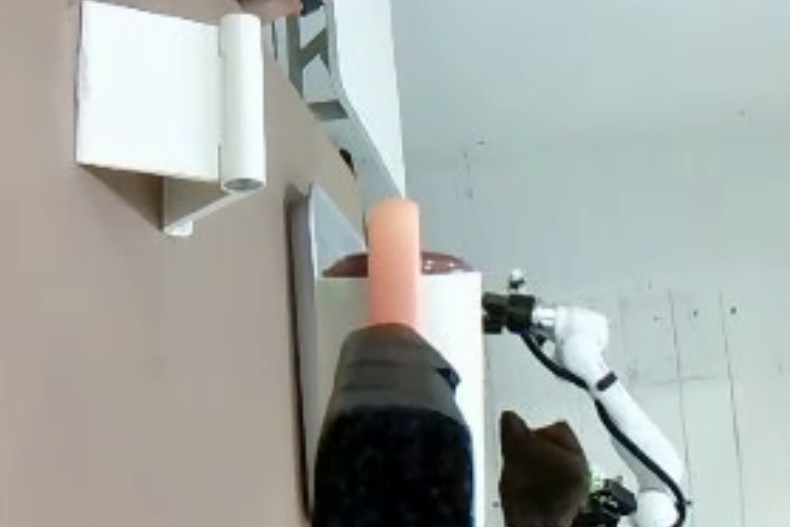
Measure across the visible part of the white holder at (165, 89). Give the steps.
Real span ≈ 10.8 cm
Edge pixels: (77, 119), (261, 119)
Span in the image = 261 - 77 = 184 px
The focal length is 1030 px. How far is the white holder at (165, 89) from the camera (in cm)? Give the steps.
Depth = focal length · real span / span in the image = 1030 · 10.8 / 184 = 60.5 cm
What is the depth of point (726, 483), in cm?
374.2
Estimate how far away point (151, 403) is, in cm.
62.8
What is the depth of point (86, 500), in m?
0.525
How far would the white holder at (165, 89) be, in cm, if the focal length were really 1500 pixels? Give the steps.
Depth = focal length · real span / span in the image = 1500 · 10.8 / 184 = 88.0 cm
